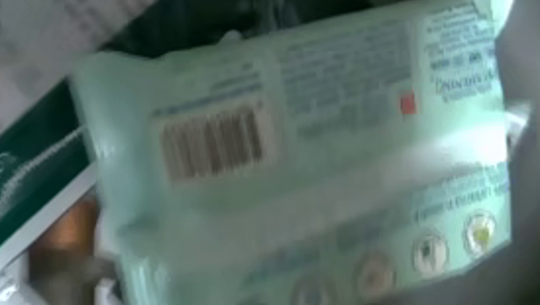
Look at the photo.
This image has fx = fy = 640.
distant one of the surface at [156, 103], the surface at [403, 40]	the surface at [403, 40]
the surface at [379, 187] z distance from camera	175 mm
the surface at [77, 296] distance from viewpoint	155 mm
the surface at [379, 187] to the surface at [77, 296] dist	83 mm
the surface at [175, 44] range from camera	161 mm
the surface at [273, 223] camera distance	160 mm
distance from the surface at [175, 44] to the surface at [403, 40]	60 mm
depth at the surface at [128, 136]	144 mm
